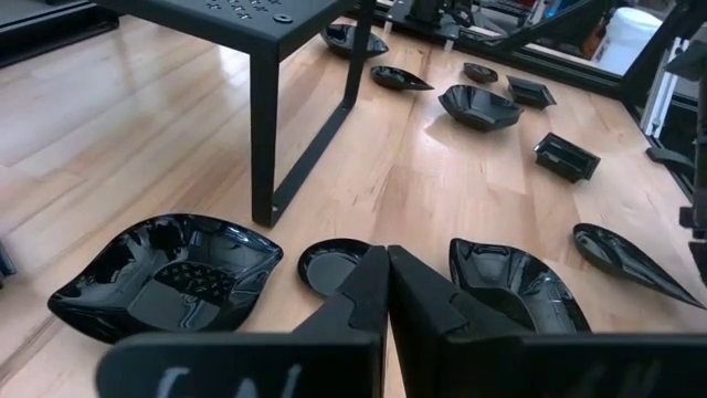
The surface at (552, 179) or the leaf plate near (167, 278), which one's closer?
The leaf plate near (167, 278).
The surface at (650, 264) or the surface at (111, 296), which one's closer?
The surface at (111, 296).
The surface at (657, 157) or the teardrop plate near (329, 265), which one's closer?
The teardrop plate near (329, 265).
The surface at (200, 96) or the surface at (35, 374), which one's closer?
The surface at (35, 374).
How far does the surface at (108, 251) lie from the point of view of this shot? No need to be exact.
Roughly 19 cm.
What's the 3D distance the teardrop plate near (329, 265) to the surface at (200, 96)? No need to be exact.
Roughly 24 cm.
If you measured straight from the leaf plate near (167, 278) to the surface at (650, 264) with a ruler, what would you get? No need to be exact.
Roughly 36 cm.
